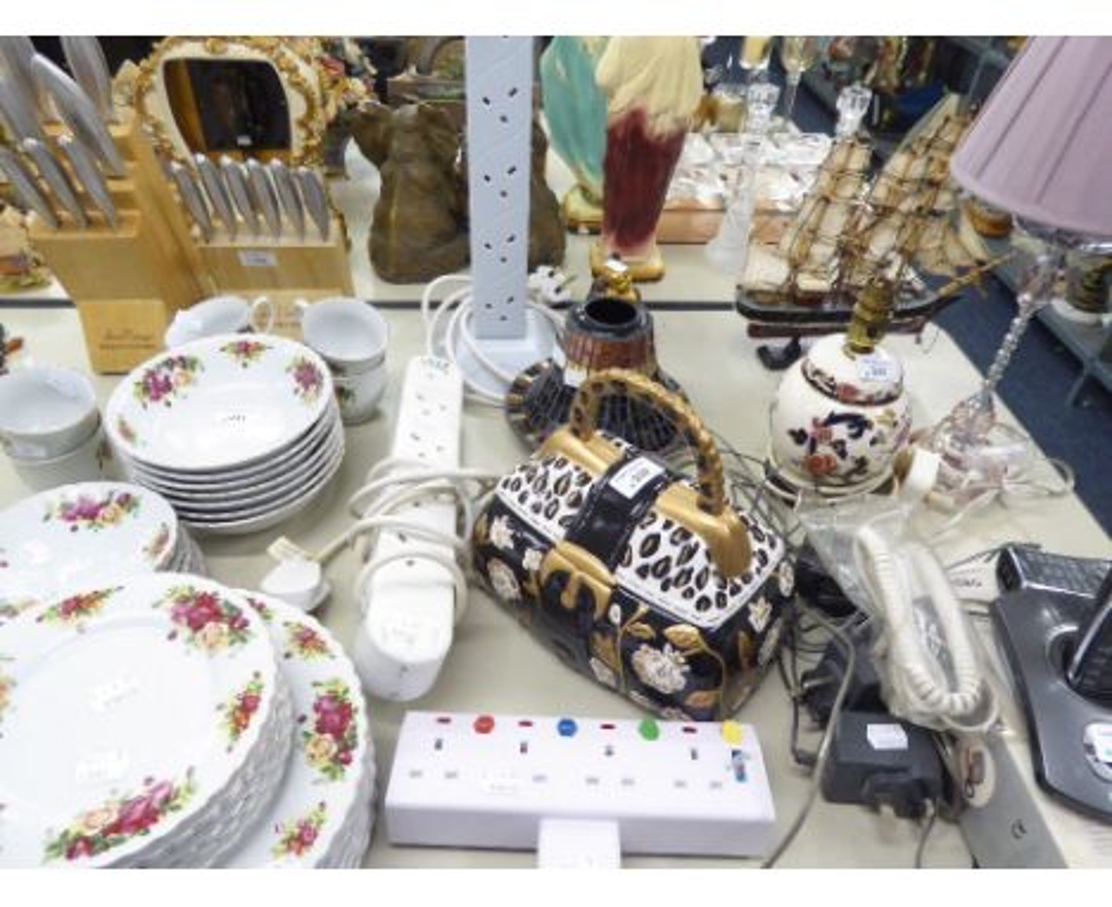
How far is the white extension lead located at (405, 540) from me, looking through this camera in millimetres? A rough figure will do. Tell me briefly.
Approximately 780 millimeters.
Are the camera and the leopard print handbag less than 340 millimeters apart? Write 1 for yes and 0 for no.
0
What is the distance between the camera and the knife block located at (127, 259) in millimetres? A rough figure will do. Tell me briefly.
Estimated at 975 millimeters.
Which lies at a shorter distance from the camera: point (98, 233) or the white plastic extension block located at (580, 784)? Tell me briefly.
Should be the white plastic extension block located at (580, 784).
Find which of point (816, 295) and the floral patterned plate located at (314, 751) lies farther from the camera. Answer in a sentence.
That would be point (816, 295).
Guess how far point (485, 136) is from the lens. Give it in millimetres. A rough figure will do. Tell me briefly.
Around 907 millimeters.
